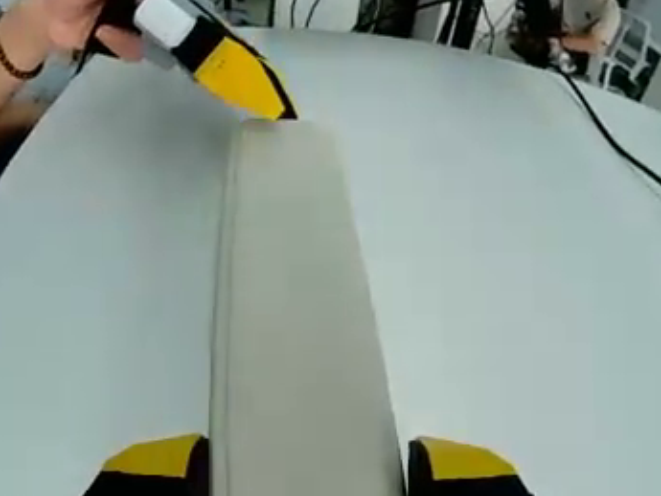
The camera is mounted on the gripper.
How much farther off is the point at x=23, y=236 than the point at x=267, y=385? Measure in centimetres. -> around 7.1 cm
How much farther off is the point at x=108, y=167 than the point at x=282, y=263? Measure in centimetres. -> around 8.7 cm
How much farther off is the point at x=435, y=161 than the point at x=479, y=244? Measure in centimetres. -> around 5.1 cm
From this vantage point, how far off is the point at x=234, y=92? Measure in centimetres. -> around 18.1 cm
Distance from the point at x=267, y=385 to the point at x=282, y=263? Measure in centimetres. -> around 4.5 cm
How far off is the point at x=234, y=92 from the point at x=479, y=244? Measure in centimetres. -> around 15.4 cm
